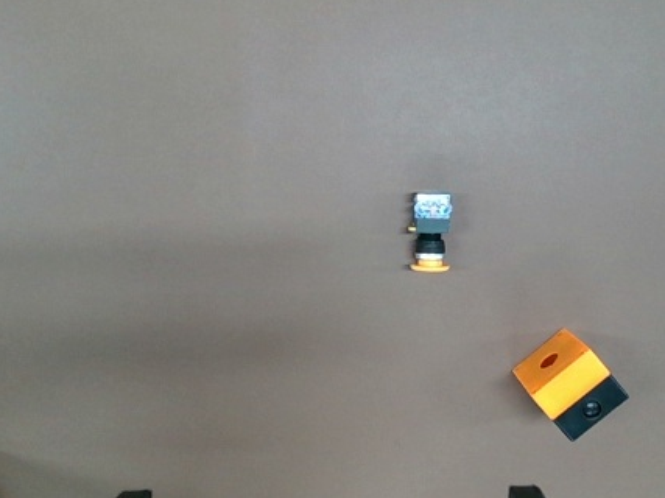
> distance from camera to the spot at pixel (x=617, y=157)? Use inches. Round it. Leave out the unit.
23
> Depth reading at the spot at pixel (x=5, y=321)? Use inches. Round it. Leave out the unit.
25
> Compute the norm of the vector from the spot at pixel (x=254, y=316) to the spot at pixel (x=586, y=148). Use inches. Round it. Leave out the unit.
15
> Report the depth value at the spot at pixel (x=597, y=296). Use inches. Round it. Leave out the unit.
24
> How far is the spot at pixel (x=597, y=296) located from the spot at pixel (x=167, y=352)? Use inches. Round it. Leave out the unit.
18
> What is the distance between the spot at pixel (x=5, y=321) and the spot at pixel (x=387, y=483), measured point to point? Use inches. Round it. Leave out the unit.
17
